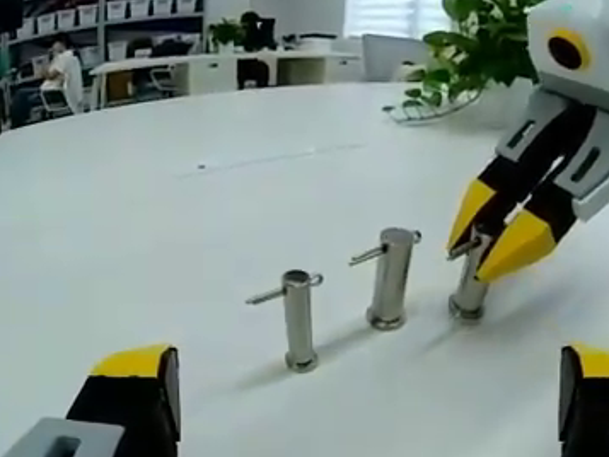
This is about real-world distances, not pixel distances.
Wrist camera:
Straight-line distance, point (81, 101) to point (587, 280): 4434 mm.
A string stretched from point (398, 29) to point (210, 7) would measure 2986 mm.
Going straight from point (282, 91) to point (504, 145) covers 919 mm.
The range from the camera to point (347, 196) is 391 mm.
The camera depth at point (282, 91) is 1021 mm.
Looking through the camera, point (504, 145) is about 196 mm away.
